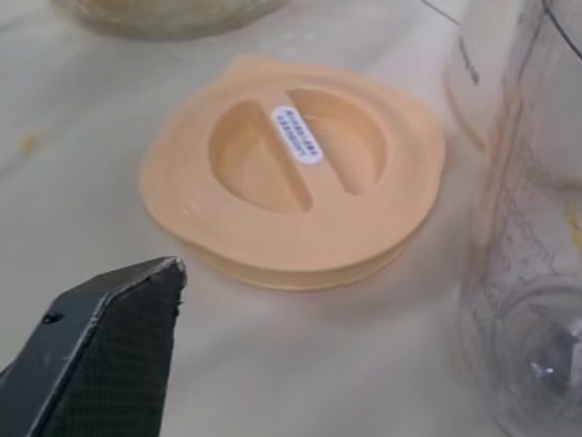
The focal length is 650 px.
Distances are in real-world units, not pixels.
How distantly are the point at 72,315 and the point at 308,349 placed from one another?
0.187 m

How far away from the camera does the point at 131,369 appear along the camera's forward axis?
0.080 meters

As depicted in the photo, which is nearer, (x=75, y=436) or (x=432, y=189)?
(x=75, y=436)

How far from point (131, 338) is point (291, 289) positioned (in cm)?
19.3

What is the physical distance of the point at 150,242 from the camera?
288mm

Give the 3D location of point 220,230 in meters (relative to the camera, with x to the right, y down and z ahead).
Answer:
(-0.029, 0.005, 0.272)

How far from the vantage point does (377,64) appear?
0.378 meters

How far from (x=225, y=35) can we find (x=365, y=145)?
0.133 m

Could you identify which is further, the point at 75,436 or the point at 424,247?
the point at 424,247

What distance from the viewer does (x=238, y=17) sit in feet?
1.301

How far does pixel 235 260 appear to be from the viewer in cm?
26.3

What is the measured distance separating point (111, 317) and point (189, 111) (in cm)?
24.9

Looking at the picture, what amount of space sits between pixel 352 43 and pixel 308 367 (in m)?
0.219

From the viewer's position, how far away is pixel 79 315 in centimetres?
7.5

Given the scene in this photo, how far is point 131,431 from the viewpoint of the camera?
78 mm

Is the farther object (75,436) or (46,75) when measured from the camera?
(46,75)

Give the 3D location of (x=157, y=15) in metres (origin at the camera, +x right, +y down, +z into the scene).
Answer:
(-0.075, -0.115, 0.375)

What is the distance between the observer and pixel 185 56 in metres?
0.377

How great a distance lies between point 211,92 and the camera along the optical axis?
323 millimetres

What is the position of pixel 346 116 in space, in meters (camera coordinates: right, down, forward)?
(0.028, -0.051, 0.322)
